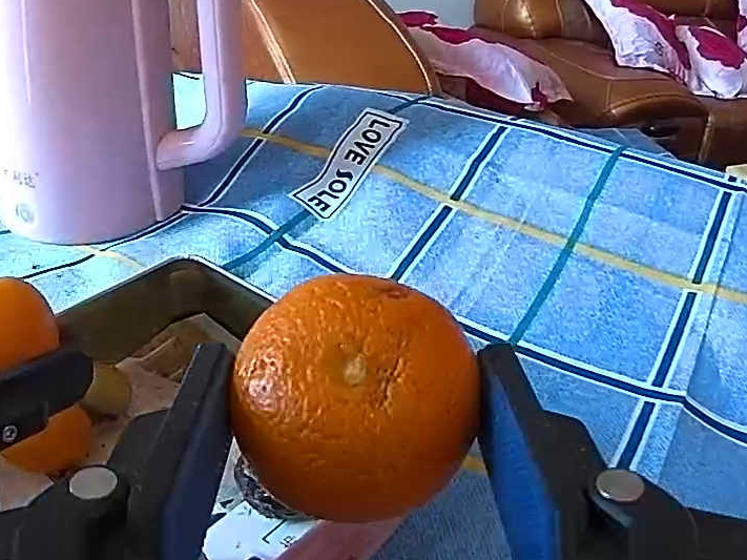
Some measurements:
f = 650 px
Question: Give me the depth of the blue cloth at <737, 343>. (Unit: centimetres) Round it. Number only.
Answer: 28

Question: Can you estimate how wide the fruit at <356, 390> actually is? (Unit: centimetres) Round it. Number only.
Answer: 4

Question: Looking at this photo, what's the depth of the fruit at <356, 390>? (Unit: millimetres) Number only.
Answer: 99

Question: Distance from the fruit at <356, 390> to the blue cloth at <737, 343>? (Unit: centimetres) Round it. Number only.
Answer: 27

